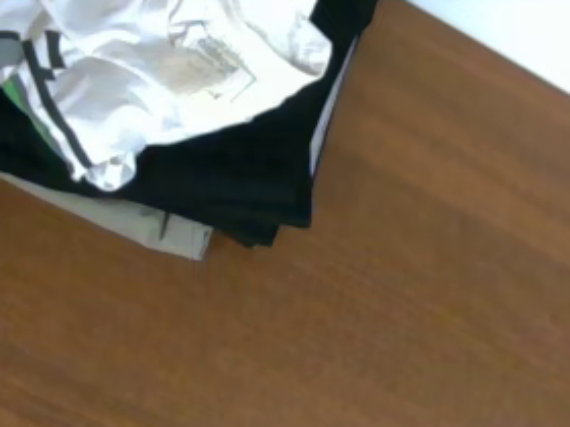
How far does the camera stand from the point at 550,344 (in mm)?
507

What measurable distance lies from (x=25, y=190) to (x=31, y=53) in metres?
0.10

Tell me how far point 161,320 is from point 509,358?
0.26 meters

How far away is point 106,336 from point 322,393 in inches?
5.91

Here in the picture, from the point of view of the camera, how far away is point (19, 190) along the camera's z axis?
437mm

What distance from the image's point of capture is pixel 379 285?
48.4cm

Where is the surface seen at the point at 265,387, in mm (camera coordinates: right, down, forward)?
(-13, 118, 443)

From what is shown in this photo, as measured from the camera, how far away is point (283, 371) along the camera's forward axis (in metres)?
0.45

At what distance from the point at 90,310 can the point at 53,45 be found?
0.17 m

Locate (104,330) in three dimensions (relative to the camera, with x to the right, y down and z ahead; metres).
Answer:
(-0.117, 0.076, 0.426)

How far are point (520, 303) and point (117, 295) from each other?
30.3 centimetres

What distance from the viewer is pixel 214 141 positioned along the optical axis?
418 mm

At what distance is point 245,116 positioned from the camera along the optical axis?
0.42 metres

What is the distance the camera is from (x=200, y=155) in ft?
1.36

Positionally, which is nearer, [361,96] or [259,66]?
[259,66]

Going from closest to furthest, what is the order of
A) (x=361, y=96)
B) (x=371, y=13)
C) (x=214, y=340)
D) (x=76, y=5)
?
(x=76, y=5) < (x=214, y=340) < (x=371, y=13) < (x=361, y=96)

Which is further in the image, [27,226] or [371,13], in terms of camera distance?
[371,13]

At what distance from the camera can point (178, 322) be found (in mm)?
440

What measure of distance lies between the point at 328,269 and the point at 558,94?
10.59 inches

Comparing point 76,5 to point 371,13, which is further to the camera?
point 371,13

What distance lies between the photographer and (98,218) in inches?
17.17

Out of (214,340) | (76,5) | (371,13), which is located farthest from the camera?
(371,13)

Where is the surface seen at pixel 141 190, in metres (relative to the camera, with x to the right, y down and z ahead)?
(-0.089, -0.014, 0.413)
